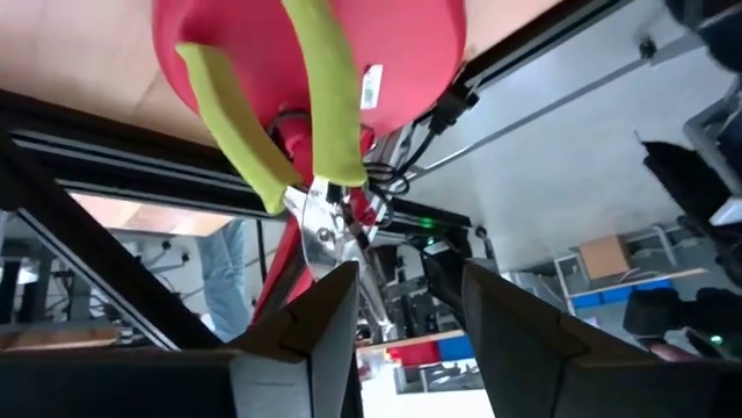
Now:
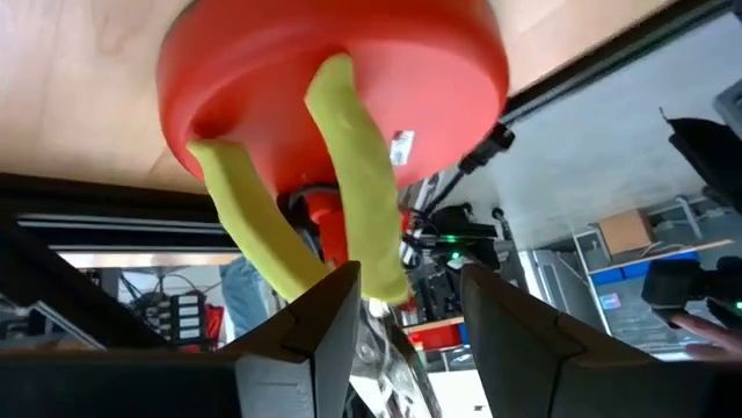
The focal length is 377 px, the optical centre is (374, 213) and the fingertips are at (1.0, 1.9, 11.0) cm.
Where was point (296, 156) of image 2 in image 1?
[276, 83]
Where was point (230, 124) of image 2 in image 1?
[216, 32]
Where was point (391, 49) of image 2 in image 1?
out of view
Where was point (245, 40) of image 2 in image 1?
out of view
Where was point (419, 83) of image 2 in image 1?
[385, 10]
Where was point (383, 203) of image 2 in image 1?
[350, 110]
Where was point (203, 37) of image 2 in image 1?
out of view
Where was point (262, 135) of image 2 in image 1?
[245, 53]
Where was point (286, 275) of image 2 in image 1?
[267, 174]
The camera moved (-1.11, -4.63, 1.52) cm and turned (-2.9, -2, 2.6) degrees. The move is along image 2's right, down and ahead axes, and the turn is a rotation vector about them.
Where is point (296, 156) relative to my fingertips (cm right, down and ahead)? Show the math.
In image 1: (276, 83)
Lens distortion: small
Without the rotation = (276, 83) rotated by (2.9, 2, -2.6) degrees = (282, 67)
Parallax in y = 67 − 156 = -89 px
Pixels from centre = 67 − 213 = -146 px
Depth = (focal length × move down − pixels from centre × move ahead) ÷ parallax = (377 × (-4.63) − (-146) × 1.52) ÷ (-89) = (-1745.51 − (-221.92)) ÷ (-89) = -1523.59 ÷ (-89) = 17.1 cm
Right of the camera = (x − centre x) × depth ÷ focal length = (296 − 374) × 17.1 ÷ 377 = -3.5 cm
Down from the camera = (y − centre y) × depth ÷ focal length = (156 − 213) × 17.1 ÷ 377 = -2.6 cm
Offset = (right, down, depth) − fingertips = (-3.5, -2.6, 17.1) − (1.0, 1.9, 11.0) = (-4.5, -4.5, 6.1) cm
Between the fingers? no
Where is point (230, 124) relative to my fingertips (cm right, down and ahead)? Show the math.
In image 1: (216, 32)
Lens distortion: small
Without the rotation = (216, 32) rotated by (2.9, 2, -2.6) degrees = (219, 18)
Parallax in y = 18 − 124 = -106 px
Pixels from centre = 18 − 213 = -195 px
Depth = (focal length × move down − pixels from centre × move ahead) ÷ parallax = (377 × (-4.63) − (-195) × 1.52) ÷ (-106) = (-1745.51 − (-296.4)) ÷ (-106) = -1449.11 ÷ (-106) = 13.7 cm
Right of the camera = (x − centre x) × depth ÷ focal length = (230 − 374) × 13.7 ÷ 377 = -5.2 cm
Down from the camera = (y − centre y) × depth ÷ focal length = (124 − 213) × 13.7 ÷ 377 = -3.2 cm
Offset = (right, down, depth) − fingertips = (-5.2, -3.2, 13.7) − (1.0, 1.9, 11.0) = (-6.2, -5.1, 2.7) cm
Between the fingers? no
